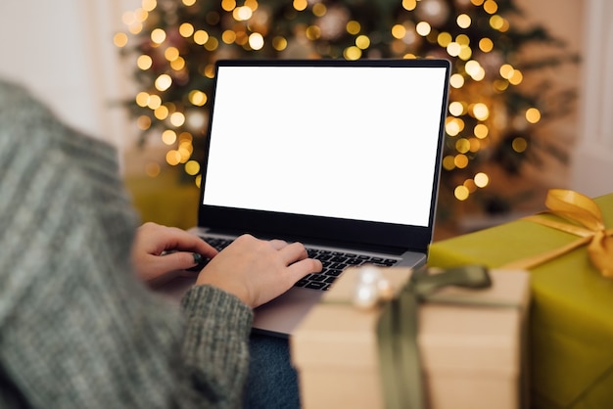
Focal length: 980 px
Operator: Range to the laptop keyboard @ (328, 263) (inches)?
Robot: 49.4
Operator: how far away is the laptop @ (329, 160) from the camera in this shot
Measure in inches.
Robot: 52.5
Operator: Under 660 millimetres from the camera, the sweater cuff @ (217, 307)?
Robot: No.
